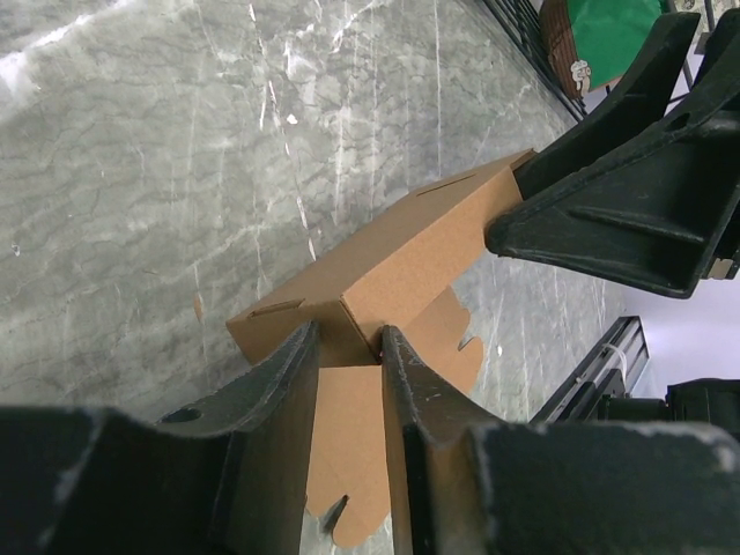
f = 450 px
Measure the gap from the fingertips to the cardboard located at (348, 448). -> about 0.110m
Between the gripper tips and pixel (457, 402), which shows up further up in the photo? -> the gripper tips
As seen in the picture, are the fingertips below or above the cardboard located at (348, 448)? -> above
